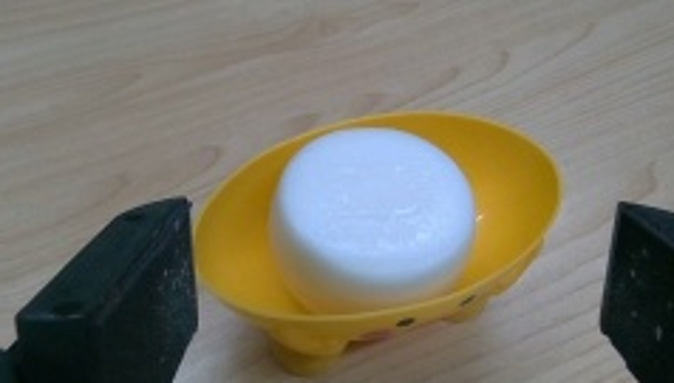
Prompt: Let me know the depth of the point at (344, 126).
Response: 0.218 metres

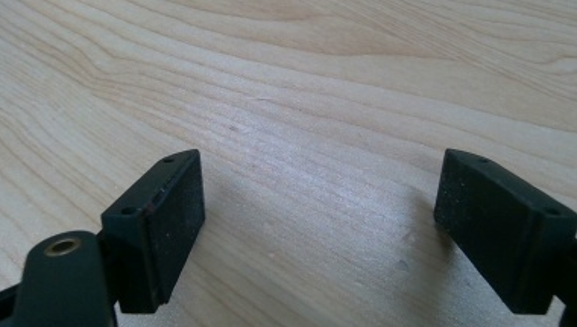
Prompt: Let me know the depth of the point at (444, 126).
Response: 0.117 metres

